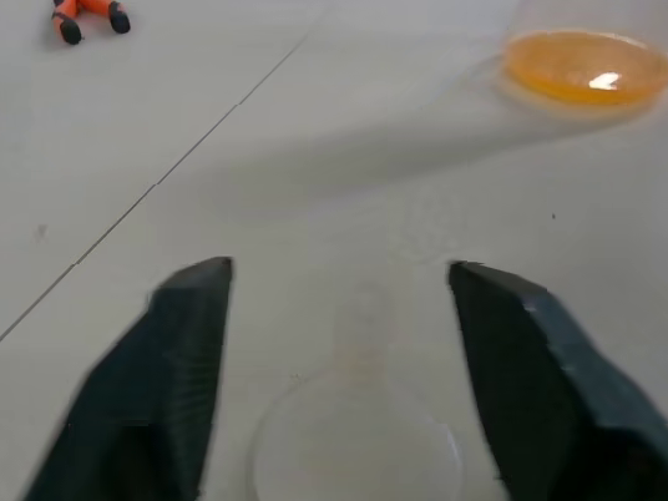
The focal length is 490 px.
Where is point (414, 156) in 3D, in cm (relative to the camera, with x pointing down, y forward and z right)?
(-4.4, 22.9, 3.7)

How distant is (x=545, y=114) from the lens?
0.844 feet

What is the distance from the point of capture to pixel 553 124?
0.251 meters

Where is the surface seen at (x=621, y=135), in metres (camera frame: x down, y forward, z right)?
(-0.057, 0.245, 0.141)

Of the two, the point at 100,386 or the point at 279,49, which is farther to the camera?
the point at 279,49

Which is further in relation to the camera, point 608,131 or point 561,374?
point 608,131

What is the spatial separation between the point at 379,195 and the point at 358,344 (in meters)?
0.082

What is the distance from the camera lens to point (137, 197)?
0.207 m

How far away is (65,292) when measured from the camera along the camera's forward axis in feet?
0.554

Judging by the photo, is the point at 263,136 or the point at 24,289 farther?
the point at 263,136

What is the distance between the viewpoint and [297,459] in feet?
0.404

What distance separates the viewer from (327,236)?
18.8 cm

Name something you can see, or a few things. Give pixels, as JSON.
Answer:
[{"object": "clear plastic funnel", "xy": [354, 450]}]

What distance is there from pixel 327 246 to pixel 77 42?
27.1 cm

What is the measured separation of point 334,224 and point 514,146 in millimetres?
103

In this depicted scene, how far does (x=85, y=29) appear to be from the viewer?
34.8 centimetres

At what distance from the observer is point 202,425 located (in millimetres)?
74

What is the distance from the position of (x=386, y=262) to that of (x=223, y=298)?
0.314ft
